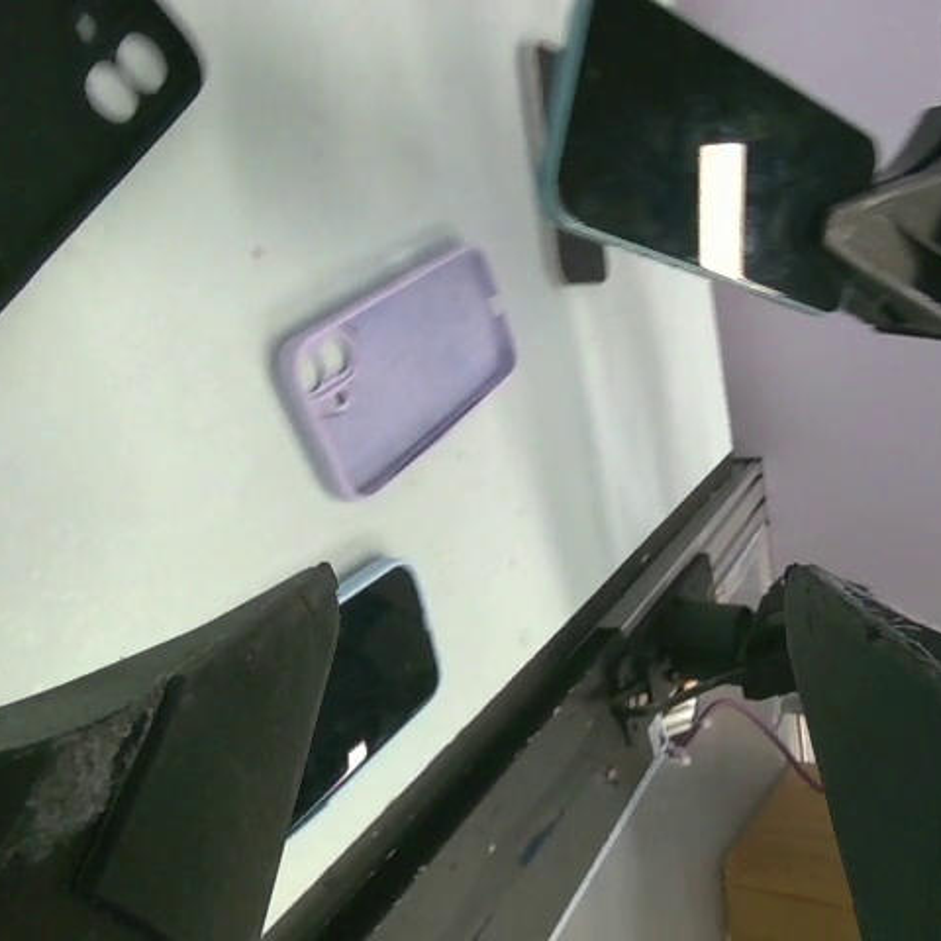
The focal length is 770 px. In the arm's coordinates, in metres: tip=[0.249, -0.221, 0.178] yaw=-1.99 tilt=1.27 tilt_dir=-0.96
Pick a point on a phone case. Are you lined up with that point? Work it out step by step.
Phone case: pixel (387, 373)
Spot straight below the gripper: (86, 557)
Error right in the image ≈ 0.131 m
Error up in the image ≈ 0.081 m
Image right, in the arm's axes = (cos(yaw), sin(yaw)) = (cos(-1.99), sin(-1.99)) = (-0.407, -0.913)
Image up, in the arm's axes = (-sin(yaw), cos(yaw)) = (0.913, -0.407)
Move = error right × image right + error up × image up = 0.131 × (-0.407, -0.913) + 0.081 × (0.913, -0.407) = (0.021, -0.153) m
Goal = tip + move = (0.249, -0.221) + (0.021, -0.153) = (0.270, -0.374) m
Distance to move = √(0.021² + (-0.153)²) = 0.154 m
Lined up (within 0.02 m)? 0.154 ≥ 0.02, so no
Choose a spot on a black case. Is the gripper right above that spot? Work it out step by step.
Black case: pixel (24, 155)
Spot straight below the gripper: (86, 557)
Error right in the image ≈ -0.026 m
Error up in the image ≈ 0.117 m
Image right, in the arm's axes = (cos(yaw), sin(yaw)) = (cos(-1.99), sin(-1.99)) = (-0.407, -0.913)
Image up, in the arm's axes = (-sin(yaw), cos(yaw)) = (0.913, -0.407)
Move = error right × image right + error up × image up = -0.026 × (-0.407, -0.913) + 0.117 × (0.913, -0.407) = (0.117, -0.024) m
Goal = tip + move = (0.249, -0.221) + (0.117, -0.024) = (0.366, -0.245) m
Distance to move = √(0.117² + (-0.024)²) = 0.119 m
Lined up (within 0.02 m)? 0.119 ≥ 0.02, so no
